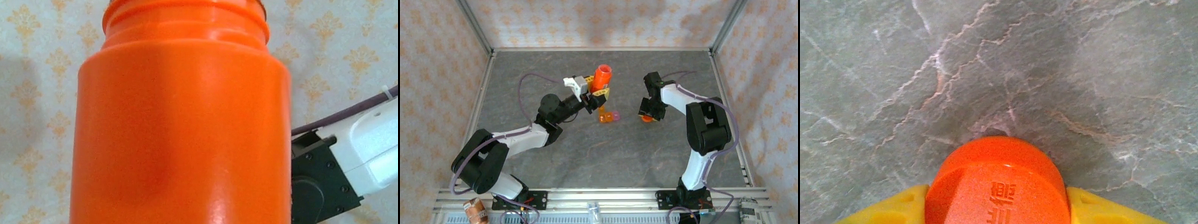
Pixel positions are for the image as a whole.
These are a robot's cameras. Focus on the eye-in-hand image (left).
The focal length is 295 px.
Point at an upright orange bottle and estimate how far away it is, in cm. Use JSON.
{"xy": [178, 171], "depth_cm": 5.1}
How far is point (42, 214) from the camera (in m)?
0.610
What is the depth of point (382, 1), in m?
0.527
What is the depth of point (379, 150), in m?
0.218
